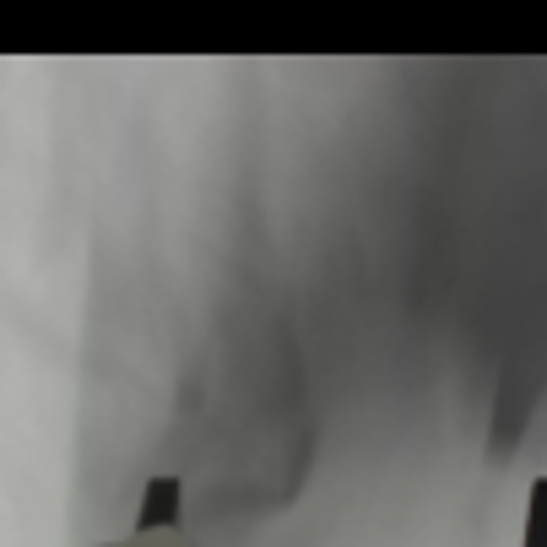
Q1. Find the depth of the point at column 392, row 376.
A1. 18.1 cm

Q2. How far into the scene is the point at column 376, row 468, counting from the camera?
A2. 18.5 cm

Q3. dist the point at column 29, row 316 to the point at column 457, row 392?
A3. 12.3 cm

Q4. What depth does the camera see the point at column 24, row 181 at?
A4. 18.2 cm

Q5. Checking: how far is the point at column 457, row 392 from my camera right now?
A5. 18.1 cm

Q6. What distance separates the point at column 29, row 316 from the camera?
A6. 18.6 cm

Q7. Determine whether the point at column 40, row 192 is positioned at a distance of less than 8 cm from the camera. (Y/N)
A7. N

